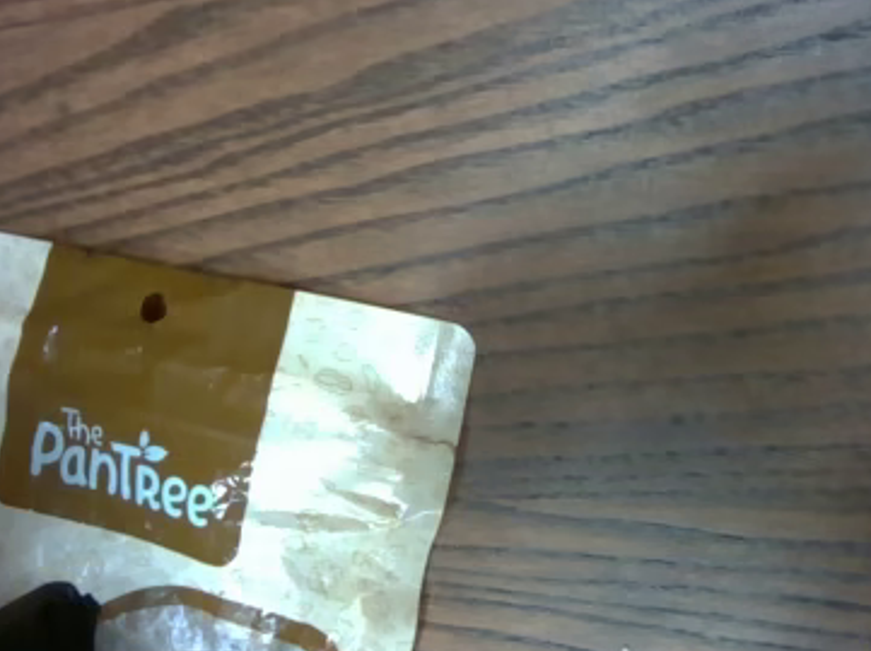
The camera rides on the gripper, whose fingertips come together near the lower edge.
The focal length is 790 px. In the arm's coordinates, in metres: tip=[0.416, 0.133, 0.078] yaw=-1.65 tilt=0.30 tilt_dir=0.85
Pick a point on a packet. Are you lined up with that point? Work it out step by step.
Packet: pixel (191, 425)
Where the gripper would land: (598, 410)
Offset right in the image ~ -0.091 m
Offset up in the image ~ -0.006 m
Image right, in the arm's axes = (cos(yaw), sin(yaw)) = (cos(-1.65), sin(-1.65)) = (-0.079, -0.997)
Image up, in the arm's axes = (-sin(yaw), cos(yaw)) = (0.997, -0.079)
Move = offset right * image right + offset up * image up = -0.091 * (-0.079, -0.997) + (-0.006) * (0.997, -0.079) = (0.001, 0.091) m
Goal = tip + move = (0.416, 0.133) + (0.001, 0.091) = (0.417, 0.224) m
Distance to move = sqrt(0.001**2 + 0.091**2) = 0.091 m
Lined up (within 0.02 m)? 0.091 >= 0.02, so no
